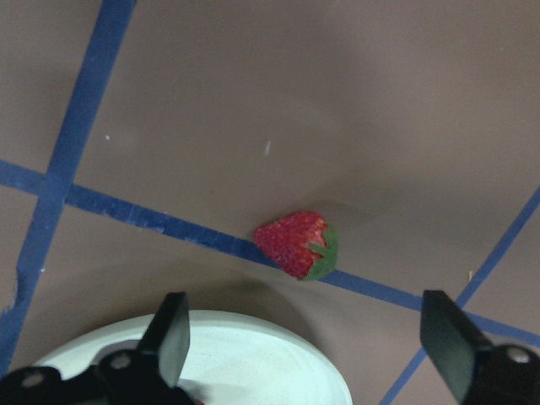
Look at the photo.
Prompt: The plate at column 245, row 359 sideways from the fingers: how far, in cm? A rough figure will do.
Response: 3 centimetres to the left.

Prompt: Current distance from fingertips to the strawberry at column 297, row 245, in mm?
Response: 22 millimetres.

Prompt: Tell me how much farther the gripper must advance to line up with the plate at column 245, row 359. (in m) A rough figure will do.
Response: 0.04 metres.

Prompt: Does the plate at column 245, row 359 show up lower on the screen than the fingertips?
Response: Yes.

